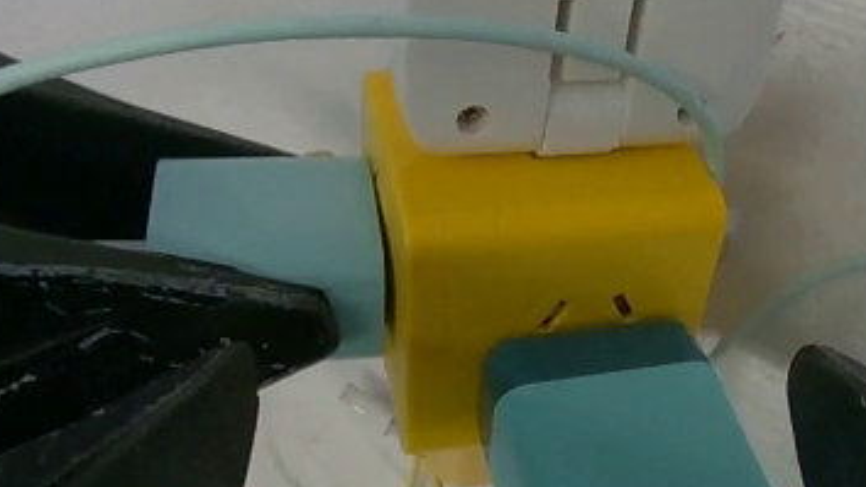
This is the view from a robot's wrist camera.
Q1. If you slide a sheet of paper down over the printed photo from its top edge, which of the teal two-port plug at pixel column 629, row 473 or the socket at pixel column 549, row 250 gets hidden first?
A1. the socket

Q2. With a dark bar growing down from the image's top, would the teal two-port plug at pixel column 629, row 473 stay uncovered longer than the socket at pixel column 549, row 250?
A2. yes

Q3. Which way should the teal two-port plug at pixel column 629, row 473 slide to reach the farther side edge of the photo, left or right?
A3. left

